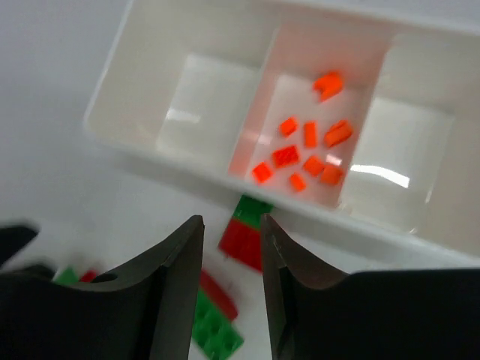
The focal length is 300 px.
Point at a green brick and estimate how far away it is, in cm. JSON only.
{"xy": [214, 334], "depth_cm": 23.7}
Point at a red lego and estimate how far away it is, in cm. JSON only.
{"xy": [238, 243], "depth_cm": 26.1}
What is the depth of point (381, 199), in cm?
26.2
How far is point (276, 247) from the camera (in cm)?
9.9
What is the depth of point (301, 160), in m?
0.28
